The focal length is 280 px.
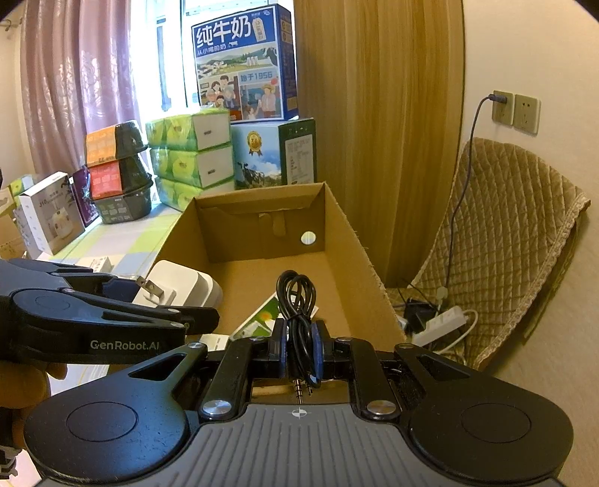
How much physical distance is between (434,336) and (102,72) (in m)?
2.003

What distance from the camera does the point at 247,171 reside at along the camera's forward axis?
62.0cm

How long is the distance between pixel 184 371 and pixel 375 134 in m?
0.769

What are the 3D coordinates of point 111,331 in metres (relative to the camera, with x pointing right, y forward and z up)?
(-0.077, 0.095, -0.030)

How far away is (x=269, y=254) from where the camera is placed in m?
0.482

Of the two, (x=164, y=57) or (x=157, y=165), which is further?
(x=164, y=57)

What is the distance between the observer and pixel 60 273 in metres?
0.140

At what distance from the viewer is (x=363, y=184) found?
0.778 metres

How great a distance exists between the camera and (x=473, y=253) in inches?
24.52

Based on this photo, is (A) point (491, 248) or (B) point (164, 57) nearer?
(A) point (491, 248)

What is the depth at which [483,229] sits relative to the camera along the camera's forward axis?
0.584 meters

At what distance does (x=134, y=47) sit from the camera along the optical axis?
1.036 meters

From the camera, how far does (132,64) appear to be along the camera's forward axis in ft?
3.520

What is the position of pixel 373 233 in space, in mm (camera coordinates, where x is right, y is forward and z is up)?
(239, 873, 83)

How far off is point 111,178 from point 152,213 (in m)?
0.156

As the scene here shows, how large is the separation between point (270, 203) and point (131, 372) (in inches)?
15.07

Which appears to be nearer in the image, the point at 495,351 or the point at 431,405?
the point at 431,405

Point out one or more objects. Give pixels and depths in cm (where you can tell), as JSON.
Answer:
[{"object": "cardboard box", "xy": [258, 224], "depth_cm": 44.8}, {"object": "coiled black cable", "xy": [297, 299]}]
